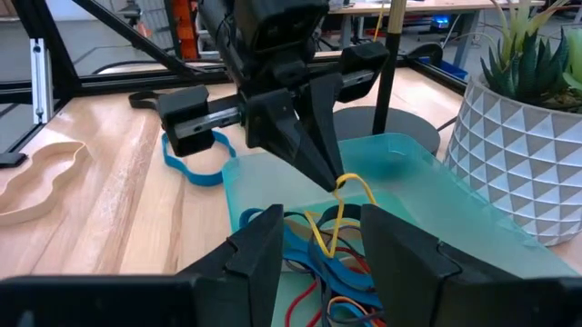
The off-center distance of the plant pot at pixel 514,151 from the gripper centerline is 15.9 centimeters right.
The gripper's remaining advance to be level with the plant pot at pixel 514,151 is 12.0 centimeters.
